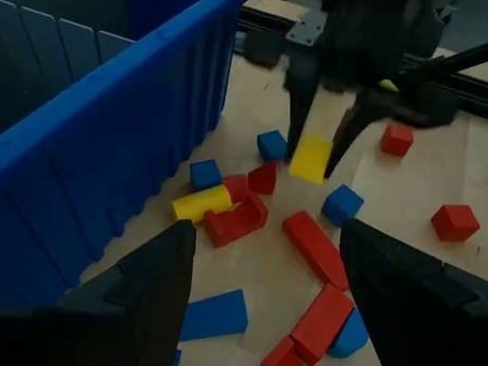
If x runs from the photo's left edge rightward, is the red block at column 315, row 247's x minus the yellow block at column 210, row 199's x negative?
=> no
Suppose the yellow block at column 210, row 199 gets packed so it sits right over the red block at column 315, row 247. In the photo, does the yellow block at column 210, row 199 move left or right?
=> right
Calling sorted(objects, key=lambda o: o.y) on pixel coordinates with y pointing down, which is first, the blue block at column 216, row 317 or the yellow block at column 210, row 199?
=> the yellow block
